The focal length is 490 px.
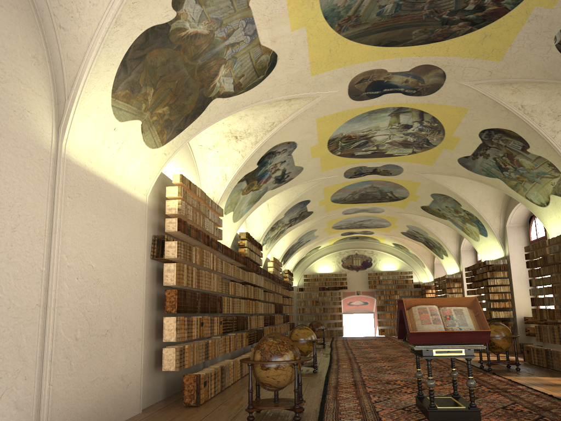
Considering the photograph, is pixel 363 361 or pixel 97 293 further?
pixel 363 361

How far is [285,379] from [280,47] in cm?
635

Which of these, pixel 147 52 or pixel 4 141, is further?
pixel 147 52

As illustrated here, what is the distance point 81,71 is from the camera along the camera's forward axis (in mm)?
6773

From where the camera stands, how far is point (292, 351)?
8.42 metres

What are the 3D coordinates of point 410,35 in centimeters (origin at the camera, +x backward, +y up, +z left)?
(-1030, 392, -276)

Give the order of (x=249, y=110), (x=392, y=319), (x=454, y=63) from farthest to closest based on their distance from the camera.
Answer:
1. (x=392, y=319)
2. (x=249, y=110)
3. (x=454, y=63)

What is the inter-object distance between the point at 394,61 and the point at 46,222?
27.6 feet

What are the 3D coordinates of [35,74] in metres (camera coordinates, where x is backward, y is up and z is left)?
(-6.46, 1.93, 3.26)

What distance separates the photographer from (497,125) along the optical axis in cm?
1374

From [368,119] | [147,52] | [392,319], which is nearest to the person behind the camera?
[147,52]

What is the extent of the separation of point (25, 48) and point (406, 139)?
12.6m

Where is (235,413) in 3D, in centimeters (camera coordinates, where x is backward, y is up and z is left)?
(-886, -352, 82)

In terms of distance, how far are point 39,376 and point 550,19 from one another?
10420 mm

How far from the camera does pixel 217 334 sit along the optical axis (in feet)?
42.6

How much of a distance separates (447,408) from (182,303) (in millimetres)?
5392

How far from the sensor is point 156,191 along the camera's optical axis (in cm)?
1074

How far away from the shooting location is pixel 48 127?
6.71 m

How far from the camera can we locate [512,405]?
29.0 feet

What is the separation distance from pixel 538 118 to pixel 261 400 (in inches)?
396

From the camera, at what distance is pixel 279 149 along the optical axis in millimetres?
14884

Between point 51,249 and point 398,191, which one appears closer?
point 51,249

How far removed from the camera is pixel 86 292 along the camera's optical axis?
24.1 ft
